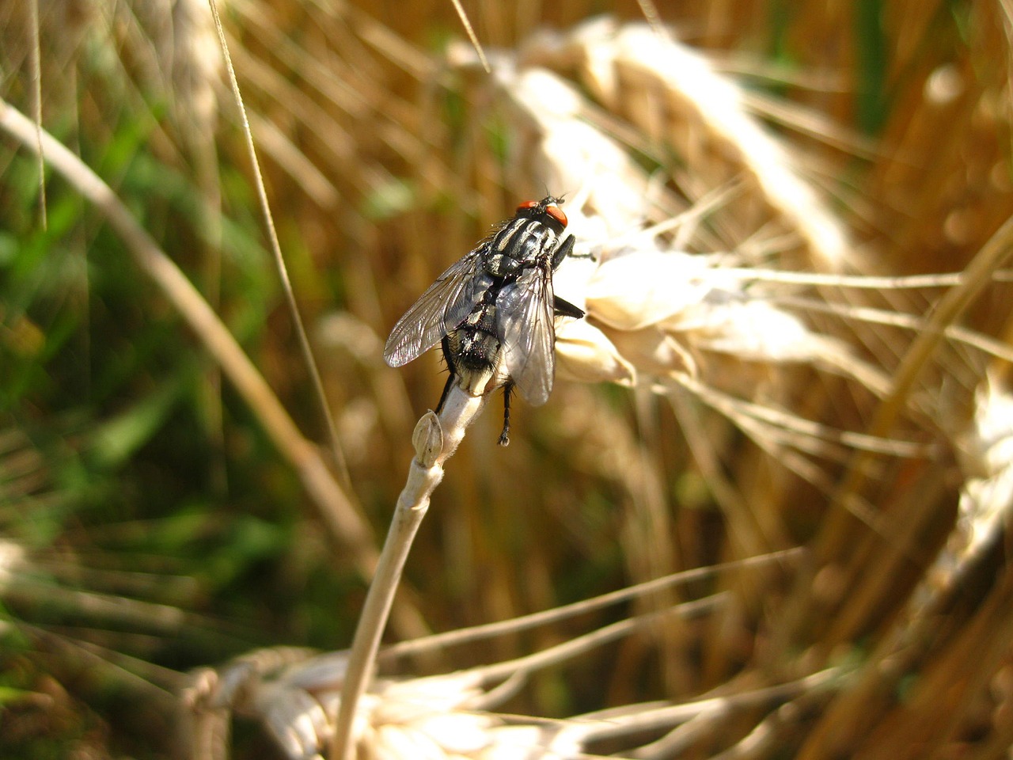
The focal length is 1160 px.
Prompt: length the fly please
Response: ~1.5 centimetres

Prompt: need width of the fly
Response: ~0.8 centimetres

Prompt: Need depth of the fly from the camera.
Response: ~6.9 centimetres

